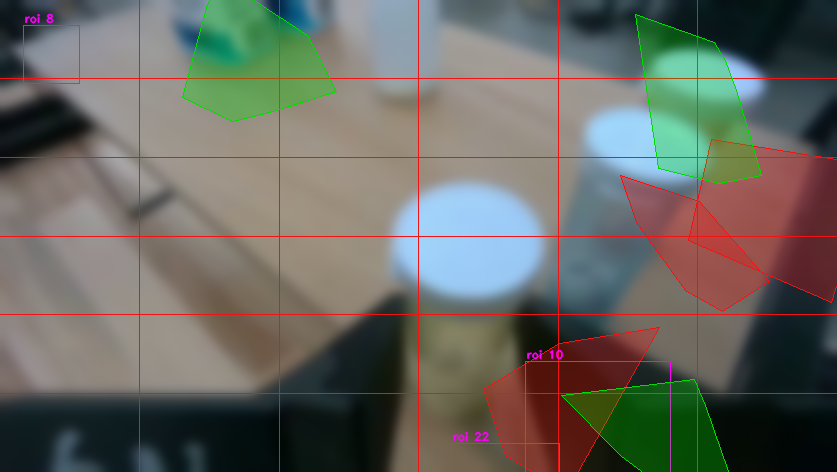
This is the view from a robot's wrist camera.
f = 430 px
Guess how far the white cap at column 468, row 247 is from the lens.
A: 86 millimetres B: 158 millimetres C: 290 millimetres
A
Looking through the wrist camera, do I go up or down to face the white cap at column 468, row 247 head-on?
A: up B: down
A
